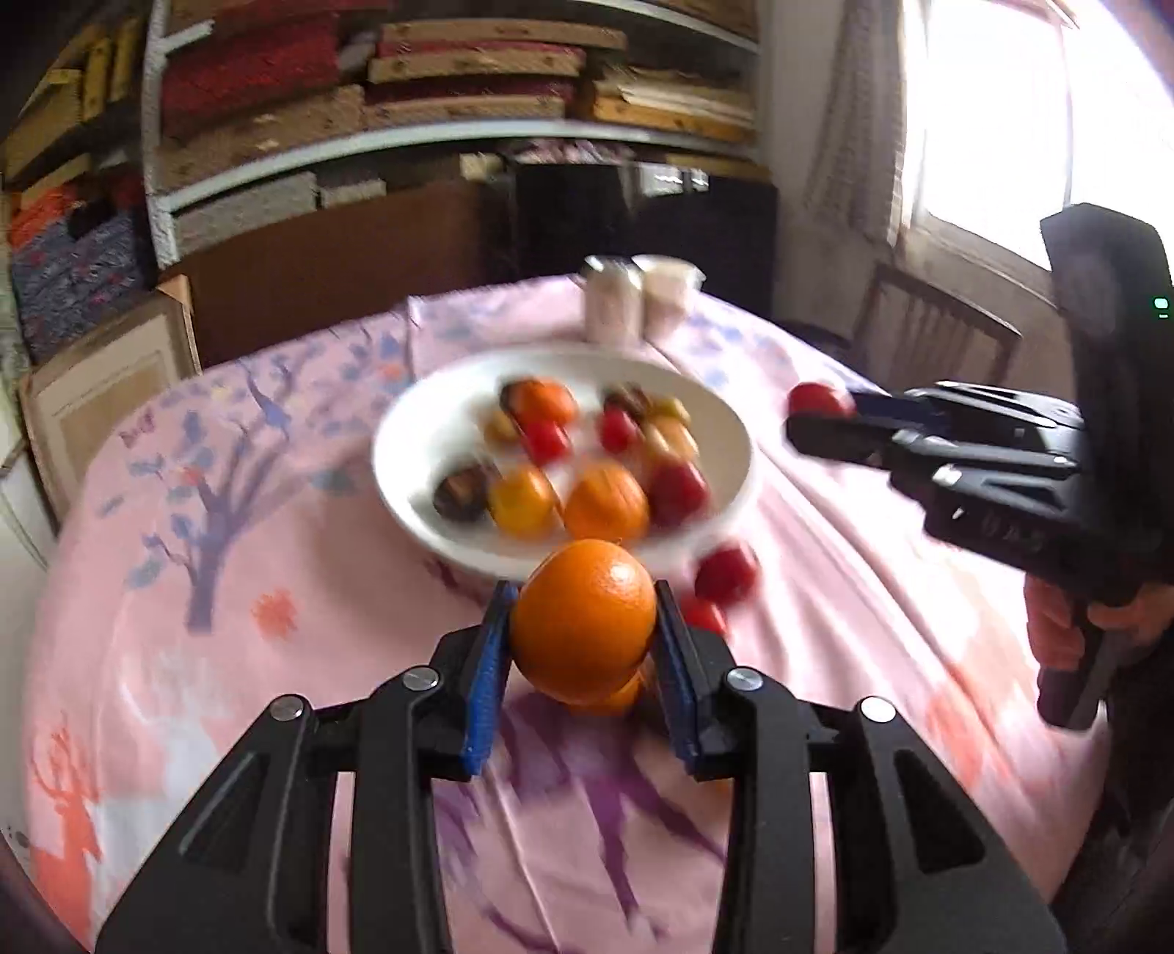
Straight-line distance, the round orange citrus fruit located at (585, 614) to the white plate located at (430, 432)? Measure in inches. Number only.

10.0

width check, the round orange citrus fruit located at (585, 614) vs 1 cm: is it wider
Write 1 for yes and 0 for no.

1

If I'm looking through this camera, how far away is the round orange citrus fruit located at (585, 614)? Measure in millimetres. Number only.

97

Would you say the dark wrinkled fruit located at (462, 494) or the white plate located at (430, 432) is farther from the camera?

white plate

